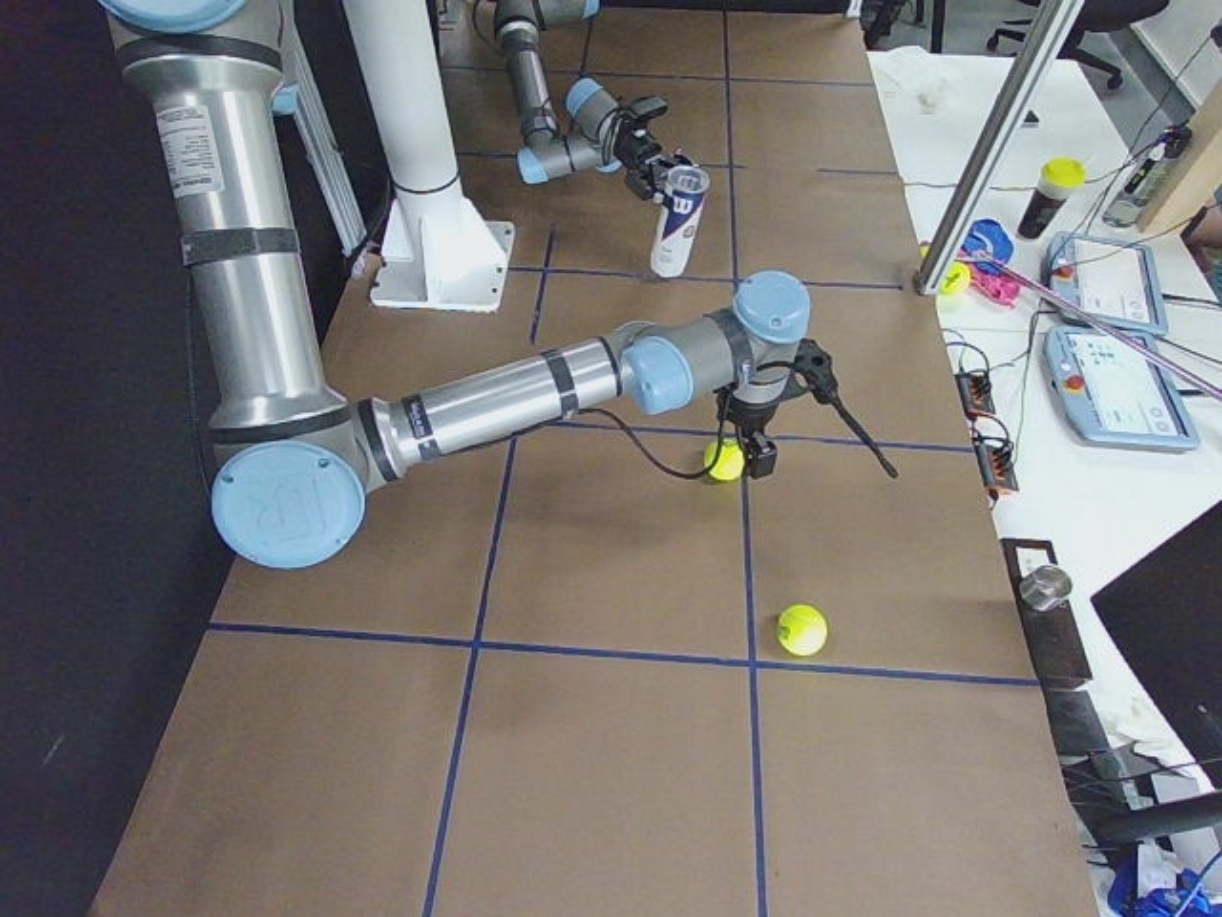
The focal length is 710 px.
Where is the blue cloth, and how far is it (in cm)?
(988, 243), 167.2 cm
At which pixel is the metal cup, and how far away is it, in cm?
(1041, 589), 107.9 cm
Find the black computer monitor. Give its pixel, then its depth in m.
(1165, 616), 0.886 m
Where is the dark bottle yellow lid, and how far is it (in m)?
(1060, 174), 1.560 m
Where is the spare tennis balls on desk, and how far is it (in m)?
(955, 281), 1.551 m
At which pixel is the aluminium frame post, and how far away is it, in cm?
(1047, 35), 102.4 cm
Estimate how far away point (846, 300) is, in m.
1.430
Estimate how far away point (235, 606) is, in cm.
105.3
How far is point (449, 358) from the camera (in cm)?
134.1
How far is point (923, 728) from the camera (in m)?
0.954
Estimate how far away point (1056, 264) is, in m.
1.604
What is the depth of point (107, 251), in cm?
87.4
